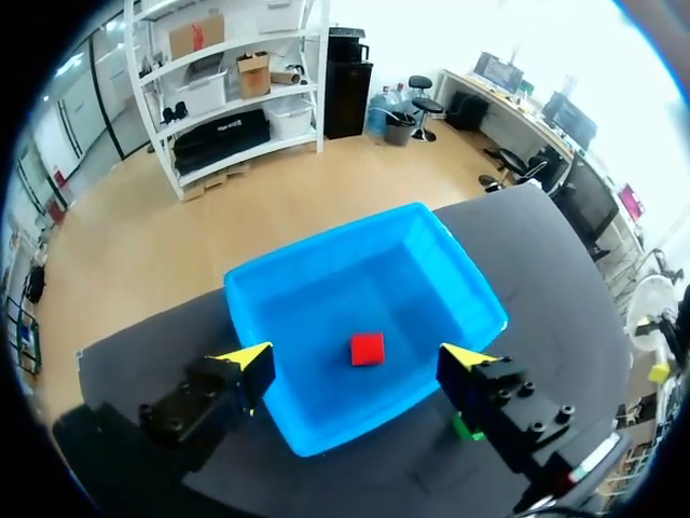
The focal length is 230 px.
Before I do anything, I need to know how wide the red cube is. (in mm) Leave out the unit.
32
